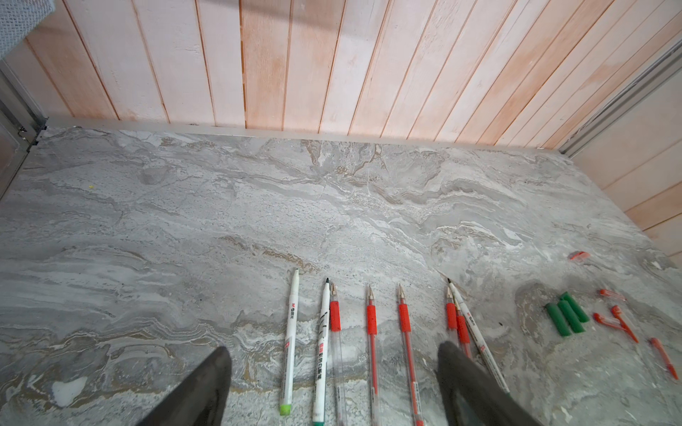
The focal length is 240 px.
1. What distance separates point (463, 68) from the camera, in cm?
Depth: 44 centimeters.
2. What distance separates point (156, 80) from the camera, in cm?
Depth: 34 centimeters.
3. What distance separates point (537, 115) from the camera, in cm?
Depth: 58 centimeters.
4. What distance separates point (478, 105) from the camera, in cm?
Depth: 52 centimeters.
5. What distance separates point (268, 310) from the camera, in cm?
Depth: 26 centimeters.
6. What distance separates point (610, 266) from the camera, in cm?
Depth: 44 centimeters.
